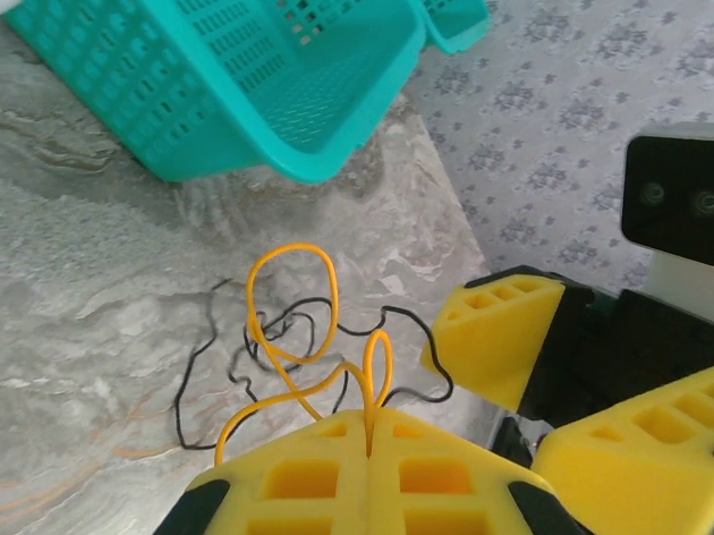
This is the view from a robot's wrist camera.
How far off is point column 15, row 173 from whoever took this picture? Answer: 0.194 m
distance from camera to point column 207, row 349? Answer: 0.243 m
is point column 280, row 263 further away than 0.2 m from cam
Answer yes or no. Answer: Yes
